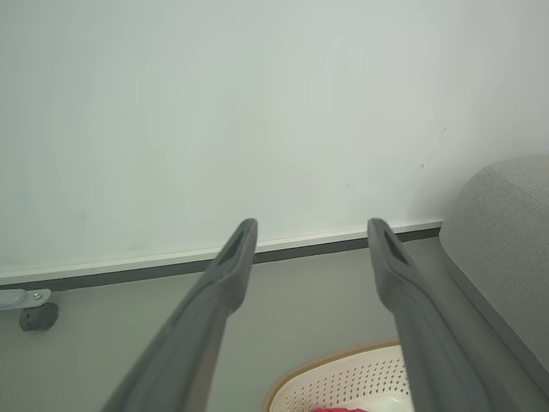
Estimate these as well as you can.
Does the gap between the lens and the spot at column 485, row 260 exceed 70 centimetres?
No.

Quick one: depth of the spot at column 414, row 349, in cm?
Approx. 7.6 centimetres.

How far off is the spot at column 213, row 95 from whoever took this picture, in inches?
Approx. 19.3 inches.

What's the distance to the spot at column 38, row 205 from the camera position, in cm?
Approx. 55.9 centimetres.

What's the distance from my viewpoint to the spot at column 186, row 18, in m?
Approx. 0.422 metres.

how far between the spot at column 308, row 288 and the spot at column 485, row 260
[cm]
Approx. 37.9 centimetres.

